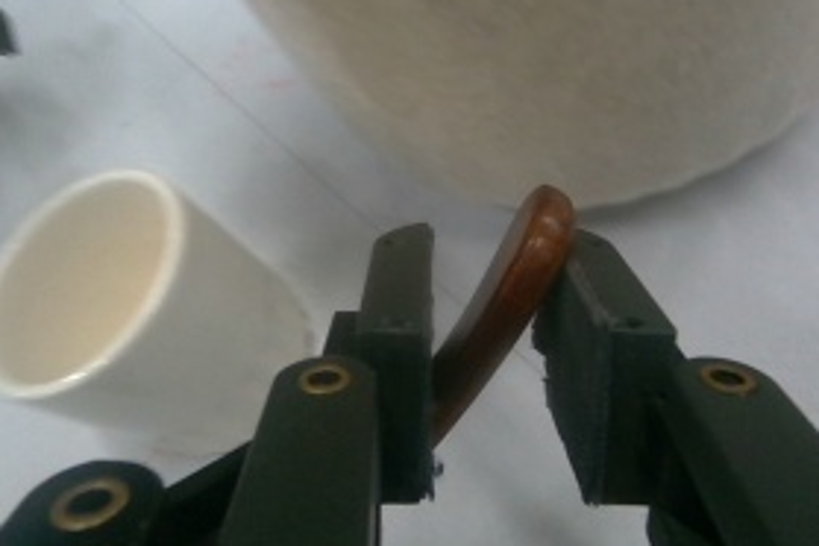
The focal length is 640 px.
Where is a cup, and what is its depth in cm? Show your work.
Position in the image: (139, 330)
Edges: (76, 415), (209, 222)
Apparent span = sqrt((209 - 76)**2 + (415 - 222)**2) = 234 px
Physical span ~ 5.5 cm
Depth = focal length * physical span / apparent span = 640 * 5.5 / 234 = 15.0 cm
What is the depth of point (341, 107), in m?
0.172
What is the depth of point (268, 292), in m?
0.183
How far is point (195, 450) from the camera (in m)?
0.187
